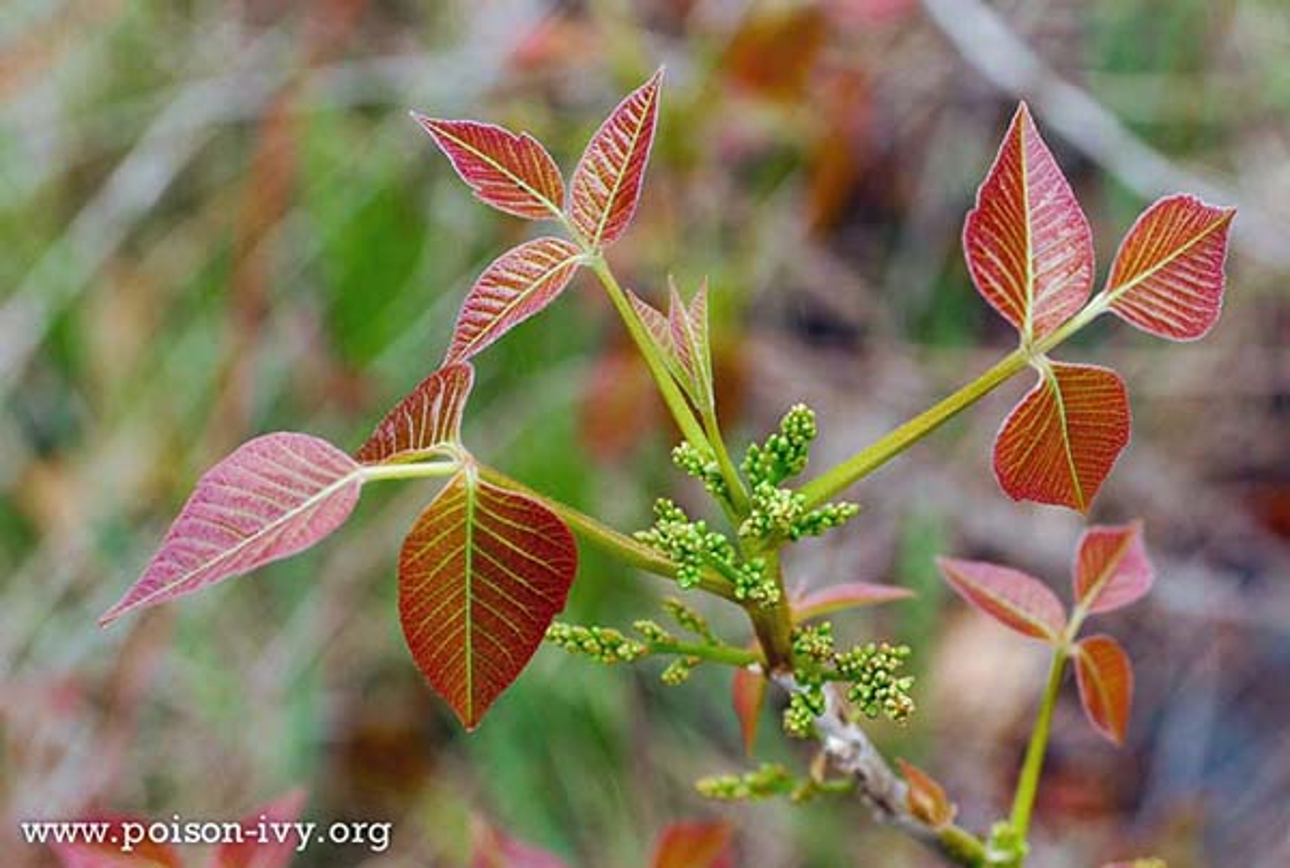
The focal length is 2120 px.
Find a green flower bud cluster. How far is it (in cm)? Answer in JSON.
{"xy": [706, 553], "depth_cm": 25.0}
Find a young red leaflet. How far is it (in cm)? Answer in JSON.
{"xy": [250, 516], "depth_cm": 23.9}
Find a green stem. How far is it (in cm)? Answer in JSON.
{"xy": [940, 411], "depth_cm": 25.4}
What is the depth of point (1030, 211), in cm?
25.5
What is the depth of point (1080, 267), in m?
0.255
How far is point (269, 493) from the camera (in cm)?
24.0
